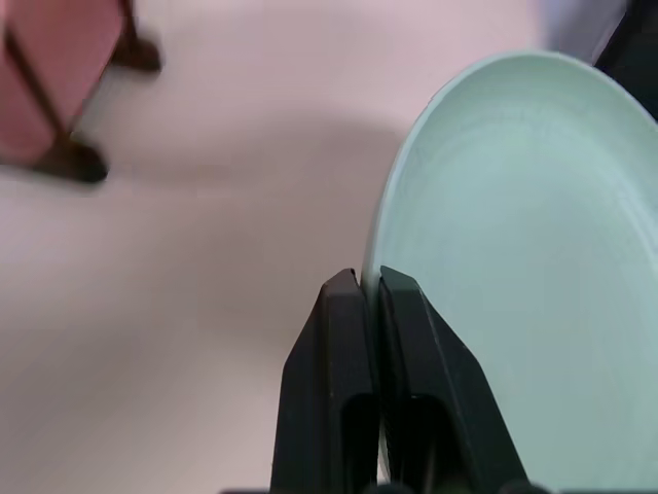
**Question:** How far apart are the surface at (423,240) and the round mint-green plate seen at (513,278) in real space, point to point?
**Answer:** ~4.3 cm

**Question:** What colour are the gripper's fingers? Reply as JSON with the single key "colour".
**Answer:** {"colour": "black"}

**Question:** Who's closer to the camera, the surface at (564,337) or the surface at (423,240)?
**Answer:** the surface at (423,240)

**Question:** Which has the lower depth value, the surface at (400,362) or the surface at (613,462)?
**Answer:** the surface at (400,362)

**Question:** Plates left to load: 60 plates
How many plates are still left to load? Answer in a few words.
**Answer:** 60 plates

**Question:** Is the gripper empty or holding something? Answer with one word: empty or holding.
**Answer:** holding

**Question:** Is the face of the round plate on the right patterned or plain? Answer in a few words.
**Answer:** plain, no printed pattern

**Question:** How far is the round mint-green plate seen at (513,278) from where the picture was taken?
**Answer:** ~14.0 cm

